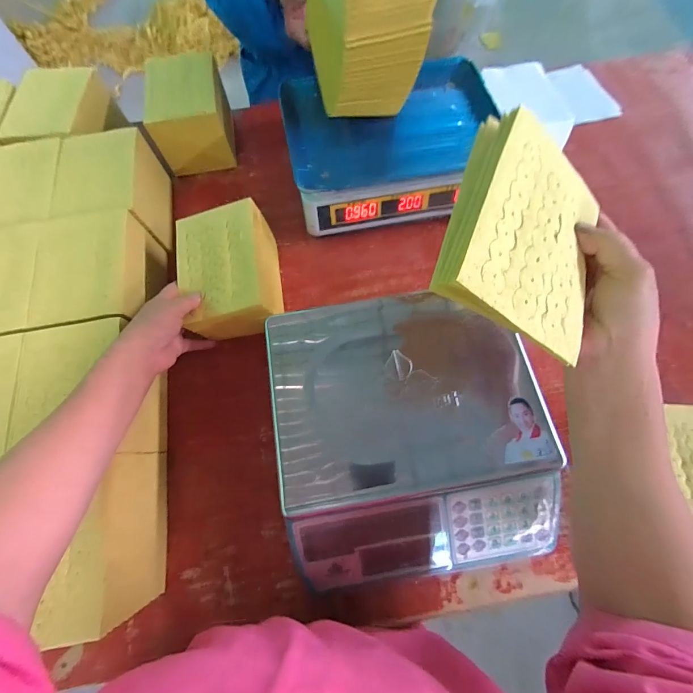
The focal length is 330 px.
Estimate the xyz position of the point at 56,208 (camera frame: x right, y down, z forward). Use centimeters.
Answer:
(-40.4, -19.1, 46.1)

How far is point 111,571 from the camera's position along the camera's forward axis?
0.321m

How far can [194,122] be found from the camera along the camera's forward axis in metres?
0.542

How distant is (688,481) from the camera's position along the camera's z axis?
15.40 inches

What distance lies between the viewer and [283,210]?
577mm

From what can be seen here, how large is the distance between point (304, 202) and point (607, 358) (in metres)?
0.432

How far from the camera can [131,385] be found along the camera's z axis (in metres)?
0.345

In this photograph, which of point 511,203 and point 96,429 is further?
point 96,429

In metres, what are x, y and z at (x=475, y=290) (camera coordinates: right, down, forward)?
(0.080, -0.034, 0.204)

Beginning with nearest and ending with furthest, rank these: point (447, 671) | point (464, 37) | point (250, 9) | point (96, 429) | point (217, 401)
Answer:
1. point (447, 671)
2. point (96, 429)
3. point (217, 401)
4. point (250, 9)
5. point (464, 37)

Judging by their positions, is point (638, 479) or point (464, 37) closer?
point (638, 479)

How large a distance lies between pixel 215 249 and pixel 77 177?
0.244m

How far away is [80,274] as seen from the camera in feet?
1.413

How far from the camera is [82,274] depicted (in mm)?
430

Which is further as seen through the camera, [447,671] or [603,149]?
[603,149]

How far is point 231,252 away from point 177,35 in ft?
8.213

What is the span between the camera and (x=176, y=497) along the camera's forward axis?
437mm

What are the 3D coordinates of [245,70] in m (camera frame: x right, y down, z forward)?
(-0.248, -0.681, 0.817)

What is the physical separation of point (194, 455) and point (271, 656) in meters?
0.286

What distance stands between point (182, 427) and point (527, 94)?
0.771 m

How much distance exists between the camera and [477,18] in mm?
1947

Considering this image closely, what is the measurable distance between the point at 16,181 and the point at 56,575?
1.748 ft

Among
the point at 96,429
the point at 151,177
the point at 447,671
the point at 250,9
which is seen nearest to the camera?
the point at 447,671
